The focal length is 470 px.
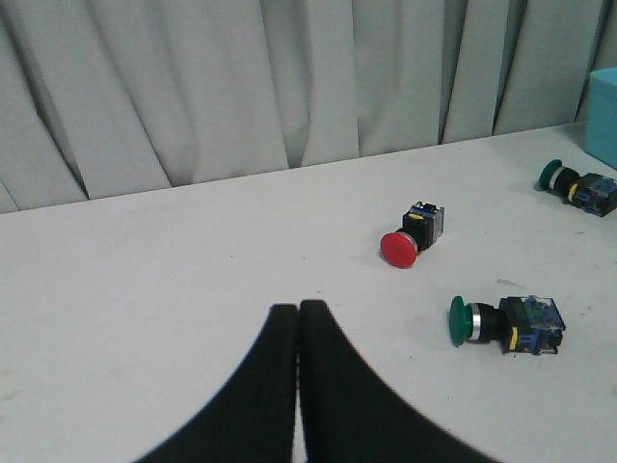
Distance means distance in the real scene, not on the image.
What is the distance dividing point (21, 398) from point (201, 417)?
0.399 m

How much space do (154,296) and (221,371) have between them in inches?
5.21

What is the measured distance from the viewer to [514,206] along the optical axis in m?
0.556

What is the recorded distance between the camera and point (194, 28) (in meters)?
0.560

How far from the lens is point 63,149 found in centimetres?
63.2

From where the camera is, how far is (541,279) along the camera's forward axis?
1.473 feet

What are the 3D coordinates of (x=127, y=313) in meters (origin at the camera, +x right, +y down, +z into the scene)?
(-0.174, 0.096, 0.461)

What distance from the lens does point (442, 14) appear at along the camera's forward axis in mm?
593

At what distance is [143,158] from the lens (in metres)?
0.641

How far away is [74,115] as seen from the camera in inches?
23.11

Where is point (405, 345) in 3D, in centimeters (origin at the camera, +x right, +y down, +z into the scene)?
(7.9, 10.8, 39.0)

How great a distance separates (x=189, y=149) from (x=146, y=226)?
0.412 feet

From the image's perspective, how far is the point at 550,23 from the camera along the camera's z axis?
0.625 meters

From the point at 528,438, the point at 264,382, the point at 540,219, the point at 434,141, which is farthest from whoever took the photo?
the point at 434,141

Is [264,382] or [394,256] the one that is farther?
[394,256]

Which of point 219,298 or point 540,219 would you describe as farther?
point 540,219

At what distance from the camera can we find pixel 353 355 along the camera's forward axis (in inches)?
3.40

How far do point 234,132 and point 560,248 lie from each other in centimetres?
41.5

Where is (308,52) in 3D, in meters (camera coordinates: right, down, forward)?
(-0.001, -0.200, 0.596)

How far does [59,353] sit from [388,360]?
28.7cm

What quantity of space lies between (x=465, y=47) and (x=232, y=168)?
1.158ft

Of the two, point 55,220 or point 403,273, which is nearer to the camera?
point 403,273

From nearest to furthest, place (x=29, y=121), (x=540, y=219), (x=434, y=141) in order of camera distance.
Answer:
(x=540, y=219) < (x=29, y=121) < (x=434, y=141)
